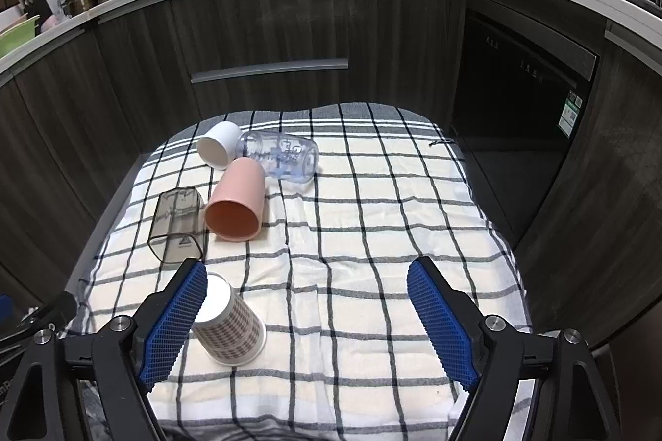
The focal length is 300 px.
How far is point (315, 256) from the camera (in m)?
0.362
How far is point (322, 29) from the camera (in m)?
0.915
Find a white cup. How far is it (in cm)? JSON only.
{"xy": [216, 146], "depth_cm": 47.6}
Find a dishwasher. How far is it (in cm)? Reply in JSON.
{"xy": [524, 80], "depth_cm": 54.6}
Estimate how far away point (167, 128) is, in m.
1.205
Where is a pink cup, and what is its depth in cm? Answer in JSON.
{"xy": [232, 197], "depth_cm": 35.2}
